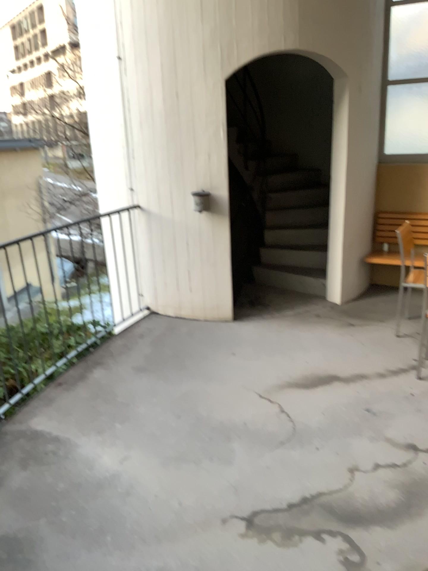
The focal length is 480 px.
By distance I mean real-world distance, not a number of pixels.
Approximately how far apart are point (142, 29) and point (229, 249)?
1878 mm

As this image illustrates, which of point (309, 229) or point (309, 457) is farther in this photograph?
point (309, 229)

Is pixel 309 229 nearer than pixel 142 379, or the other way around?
pixel 142 379

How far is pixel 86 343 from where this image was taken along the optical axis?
3756 millimetres

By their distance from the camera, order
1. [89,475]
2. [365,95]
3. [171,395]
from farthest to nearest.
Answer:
[365,95] → [171,395] → [89,475]

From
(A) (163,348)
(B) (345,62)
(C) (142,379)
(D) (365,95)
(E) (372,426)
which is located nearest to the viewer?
(E) (372,426)

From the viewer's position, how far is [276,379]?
3207mm

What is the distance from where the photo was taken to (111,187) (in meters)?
4.39

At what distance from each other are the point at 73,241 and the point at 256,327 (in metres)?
1.66

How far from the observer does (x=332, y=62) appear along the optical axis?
3.89 m

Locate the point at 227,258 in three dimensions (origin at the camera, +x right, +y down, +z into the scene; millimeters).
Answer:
(123, -176, 4094)

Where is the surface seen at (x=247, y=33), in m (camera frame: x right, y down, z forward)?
(0.26, -1.85, 3.60)

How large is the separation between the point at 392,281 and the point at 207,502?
322 centimetres

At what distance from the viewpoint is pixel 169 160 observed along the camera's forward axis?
3.97m

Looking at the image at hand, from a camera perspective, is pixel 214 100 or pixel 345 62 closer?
pixel 214 100

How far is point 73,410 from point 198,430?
0.81 meters

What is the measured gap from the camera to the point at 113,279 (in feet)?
14.2

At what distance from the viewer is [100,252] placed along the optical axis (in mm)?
3834

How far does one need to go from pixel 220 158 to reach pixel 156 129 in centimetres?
60

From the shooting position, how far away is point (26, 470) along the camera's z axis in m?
2.41

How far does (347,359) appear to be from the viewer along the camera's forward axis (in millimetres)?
3457

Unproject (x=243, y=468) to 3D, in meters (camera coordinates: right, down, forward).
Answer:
(0.15, 0.93, 2.35)

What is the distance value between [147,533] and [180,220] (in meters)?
2.62
